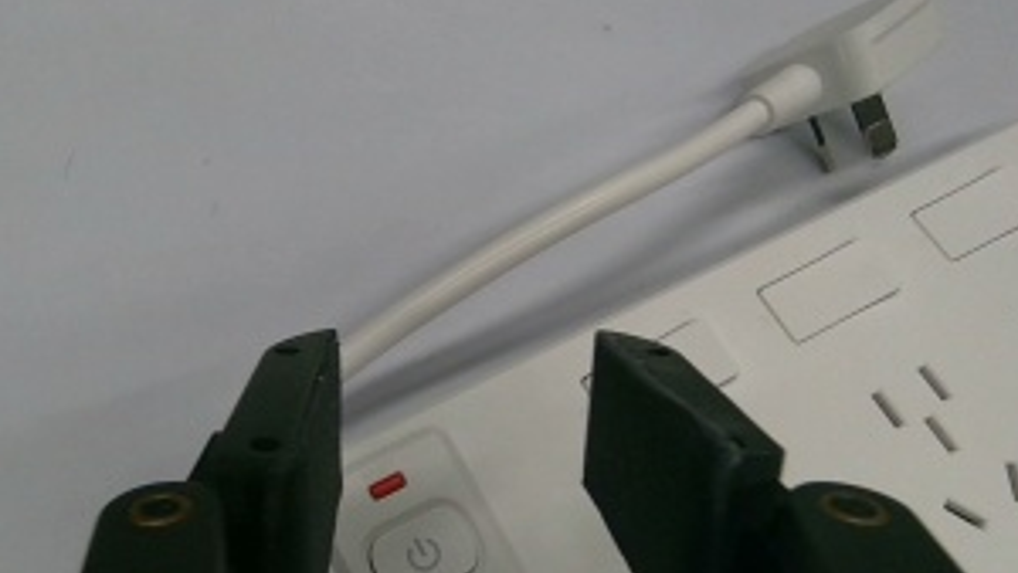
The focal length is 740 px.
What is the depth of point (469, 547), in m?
0.129
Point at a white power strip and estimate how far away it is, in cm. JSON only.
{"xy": [914, 333], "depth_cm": 15.0}
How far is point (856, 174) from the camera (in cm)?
19.5
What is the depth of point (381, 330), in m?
0.151
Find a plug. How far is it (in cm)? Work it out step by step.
Position in the image: (873, 38)
Opposite edges: (776, 128), (928, 52)
Size in pixels = √((928 - 776)² + (128 - 52)²) = 170 px
True size ≈ 4.0 cm
Distance from the camera = focal length × true size / size in pixels = 740 × 4.0 / 170 = 17.4 cm
